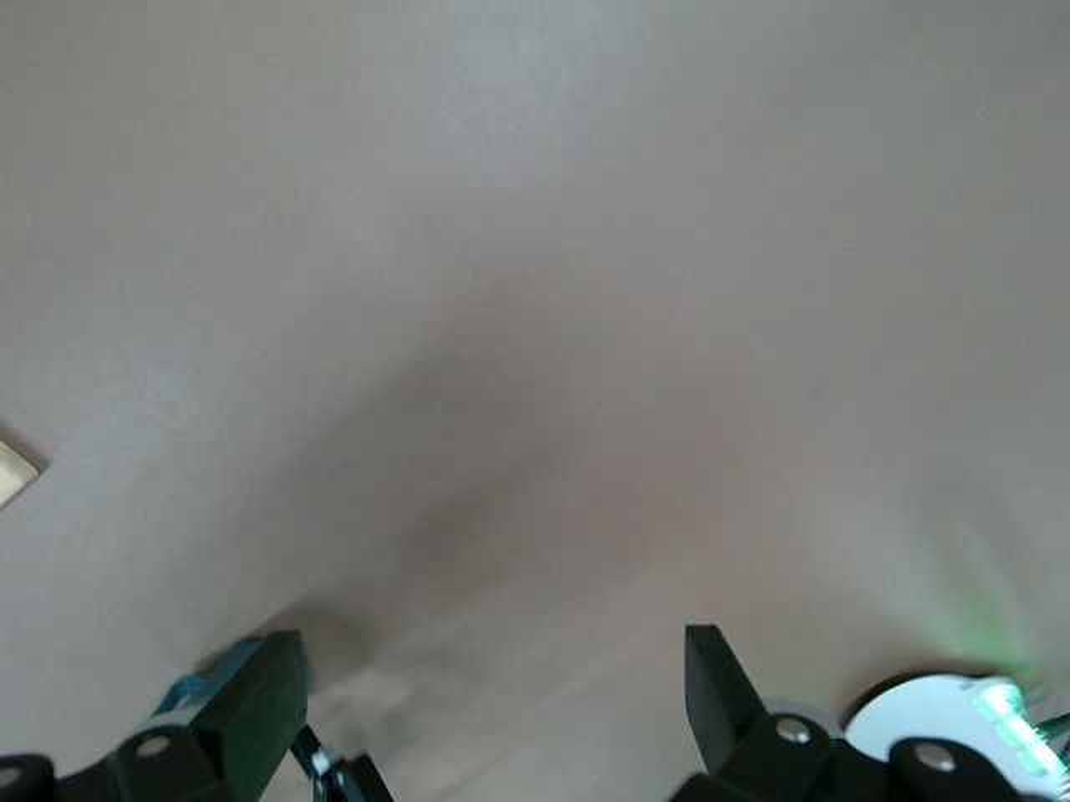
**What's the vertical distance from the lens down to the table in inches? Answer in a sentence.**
The camera is at 16.8 inches.

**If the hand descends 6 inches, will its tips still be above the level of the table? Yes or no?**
yes

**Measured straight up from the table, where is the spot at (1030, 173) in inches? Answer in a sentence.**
It's 0.0 inches up.

